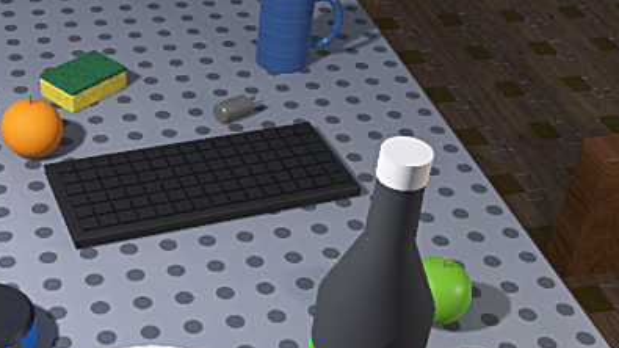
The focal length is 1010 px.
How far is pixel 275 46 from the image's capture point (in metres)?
1.23

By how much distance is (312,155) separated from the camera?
1.08 metres

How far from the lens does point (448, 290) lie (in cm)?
87.5

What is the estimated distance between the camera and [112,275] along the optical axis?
916 mm

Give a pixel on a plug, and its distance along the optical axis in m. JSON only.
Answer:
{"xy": [234, 108], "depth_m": 1.137}

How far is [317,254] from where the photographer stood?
0.97 metres

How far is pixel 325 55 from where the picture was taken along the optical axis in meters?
1.30

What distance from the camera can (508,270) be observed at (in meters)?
0.98

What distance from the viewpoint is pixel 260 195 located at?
101.3 cm

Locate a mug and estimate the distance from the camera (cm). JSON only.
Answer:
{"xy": [290, 21], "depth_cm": 121.0}

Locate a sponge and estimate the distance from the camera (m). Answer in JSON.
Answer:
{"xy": [82, 80], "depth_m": 1.134}
